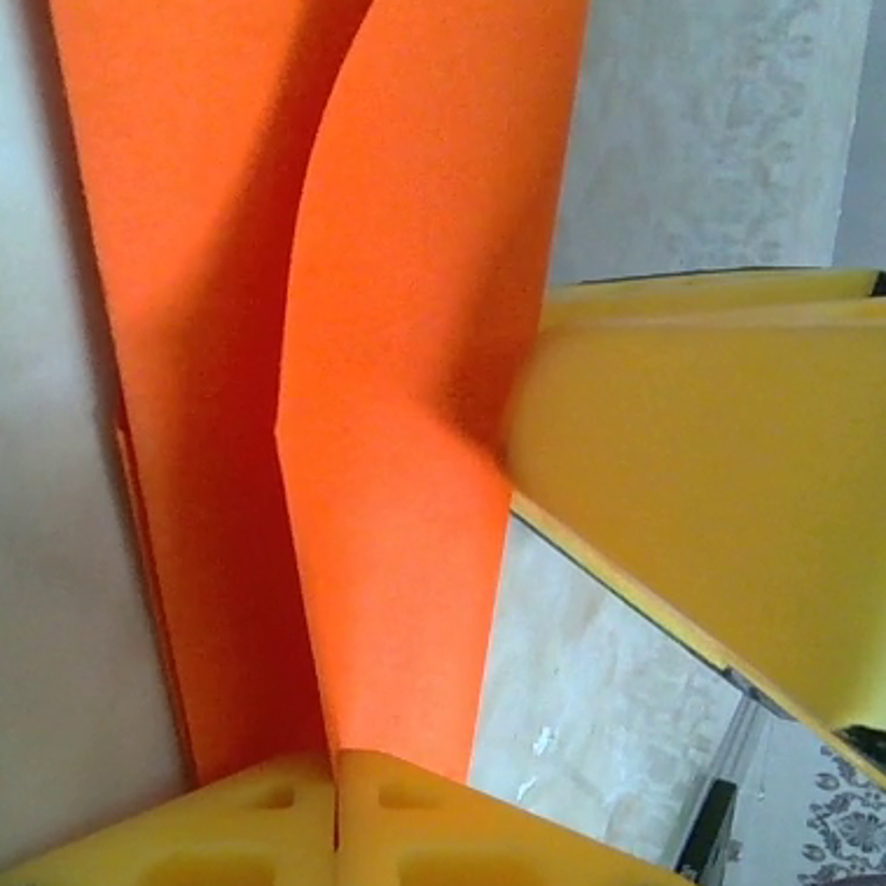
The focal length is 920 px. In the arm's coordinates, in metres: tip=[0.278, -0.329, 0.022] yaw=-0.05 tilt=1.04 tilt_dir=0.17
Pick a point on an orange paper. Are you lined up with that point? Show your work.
Orange paper: pixel (321, 85)
Where the gripper would land, going straight down: (262, 769)
Gap right in the image ≈ 0.000 m
Gap up in the image ≈ 0.068 m
Image right, in the arm's axes = (cos(yaw), sin(yaw)) = (cos(-0.05), sin(-0.05)) = (0.999, -0.050)
Image up, in the arm's axes = (-sin(yaw), cos(yaw)) = (0.050, 0.999)
Move = gap right × image right + gap up × image up = 0.000 × (0.999, -0.050) + 0.068 × (0.050, 0.999) = (0.003, 0.068) m
Target = tip + move = (0.278, -0.329) + (0.003, 0.068) = (0.281, -0.261) m
Length of the move = √(0.003² + 0.068²) = 0.068 m
Lined up (within 0.02 m)? 0.068 ≥ 0.02, so no
